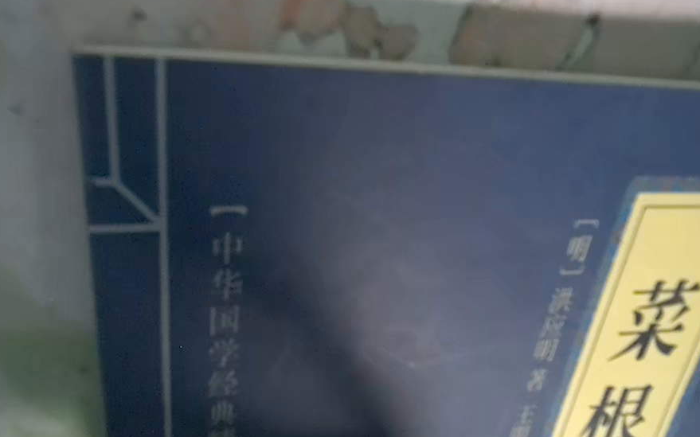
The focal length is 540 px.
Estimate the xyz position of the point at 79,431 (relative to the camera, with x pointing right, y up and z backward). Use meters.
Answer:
(-0.044, -0.032, -0.079)

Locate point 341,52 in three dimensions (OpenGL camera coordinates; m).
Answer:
(-0.002, 0.021, -0.078)

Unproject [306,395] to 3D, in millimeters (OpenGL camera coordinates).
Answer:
(-8, -27, -85)

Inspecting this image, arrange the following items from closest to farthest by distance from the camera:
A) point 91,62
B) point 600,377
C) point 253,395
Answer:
point 91,62 < point 253,395 < point 600,377

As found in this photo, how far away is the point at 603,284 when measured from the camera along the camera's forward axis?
99 millimetres

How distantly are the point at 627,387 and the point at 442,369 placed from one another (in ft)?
0.14

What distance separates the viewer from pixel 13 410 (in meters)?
0.07

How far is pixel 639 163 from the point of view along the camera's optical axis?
9.2 cm

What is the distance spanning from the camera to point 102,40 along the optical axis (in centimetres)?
6.4

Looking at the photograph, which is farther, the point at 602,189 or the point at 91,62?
the point at 602,189

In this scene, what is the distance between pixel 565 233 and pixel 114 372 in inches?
2.89

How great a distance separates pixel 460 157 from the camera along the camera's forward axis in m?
0.08

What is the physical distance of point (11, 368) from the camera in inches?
2.79

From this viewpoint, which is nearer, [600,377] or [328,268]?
[328,268]

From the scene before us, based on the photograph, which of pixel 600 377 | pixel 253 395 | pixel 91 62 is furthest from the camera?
pixel 600 377

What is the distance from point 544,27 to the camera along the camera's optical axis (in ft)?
0.30

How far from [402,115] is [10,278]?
0.06 metres

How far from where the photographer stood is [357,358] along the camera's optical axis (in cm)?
8.6

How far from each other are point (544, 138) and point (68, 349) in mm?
76

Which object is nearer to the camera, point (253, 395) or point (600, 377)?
point (253, 395)

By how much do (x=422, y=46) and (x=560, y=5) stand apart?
0.082ft

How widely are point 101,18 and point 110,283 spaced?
0.100 ft

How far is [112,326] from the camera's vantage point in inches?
2.75
